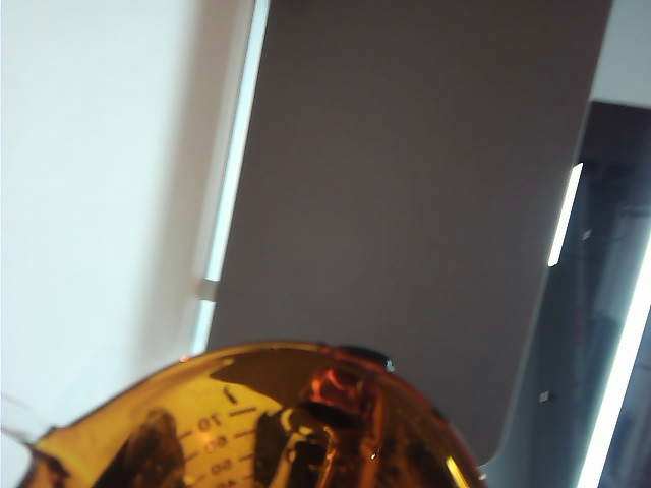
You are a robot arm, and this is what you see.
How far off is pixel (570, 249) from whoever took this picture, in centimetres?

around 388.0 centimetres

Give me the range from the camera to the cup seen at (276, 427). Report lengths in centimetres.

around 7.9 centimetres

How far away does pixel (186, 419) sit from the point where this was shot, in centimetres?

around 7.5 centimetres

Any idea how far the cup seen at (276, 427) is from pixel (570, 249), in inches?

around 169.1 inches

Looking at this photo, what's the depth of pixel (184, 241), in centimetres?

around 46.5 centimetres

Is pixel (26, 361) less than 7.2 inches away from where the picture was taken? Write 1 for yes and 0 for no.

0

